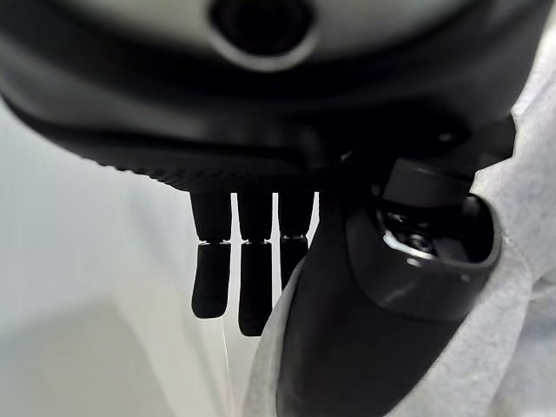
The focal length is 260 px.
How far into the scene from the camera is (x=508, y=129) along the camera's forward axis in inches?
2.63

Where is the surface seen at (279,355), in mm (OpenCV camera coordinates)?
(-4, 46, 89)

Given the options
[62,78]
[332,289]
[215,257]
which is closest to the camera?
[62,78]

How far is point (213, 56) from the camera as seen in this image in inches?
1.87

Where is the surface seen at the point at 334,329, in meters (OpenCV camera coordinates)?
(0.012, 0.030, 0.071)

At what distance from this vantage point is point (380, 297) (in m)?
0.062

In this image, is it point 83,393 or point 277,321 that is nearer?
point 277,321

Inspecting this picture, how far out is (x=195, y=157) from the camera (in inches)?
2.56

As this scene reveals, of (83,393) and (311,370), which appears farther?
(83,393)

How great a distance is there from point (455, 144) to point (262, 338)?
83 mm

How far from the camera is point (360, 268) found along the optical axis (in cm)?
6.4

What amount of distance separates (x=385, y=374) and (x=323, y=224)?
4.5 centimetres

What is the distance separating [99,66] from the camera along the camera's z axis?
0.046 meters

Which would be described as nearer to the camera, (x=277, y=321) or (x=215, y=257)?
(x=277, y=321)

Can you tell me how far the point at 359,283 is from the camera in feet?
0.212

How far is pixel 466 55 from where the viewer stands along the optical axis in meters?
0.047

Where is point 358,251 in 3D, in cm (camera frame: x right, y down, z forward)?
(1.7, 0.8, 6.4)

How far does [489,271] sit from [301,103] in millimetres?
58

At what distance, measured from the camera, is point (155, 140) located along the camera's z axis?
0.197 ft

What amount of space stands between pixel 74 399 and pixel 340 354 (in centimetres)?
17.3

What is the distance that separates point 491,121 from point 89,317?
21.8 cm

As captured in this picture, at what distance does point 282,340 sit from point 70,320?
0.483 feet

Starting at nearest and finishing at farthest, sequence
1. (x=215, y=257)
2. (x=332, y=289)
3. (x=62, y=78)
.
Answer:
(x=62, y=78) < (x=332, y=289) < (x=215, y=257)
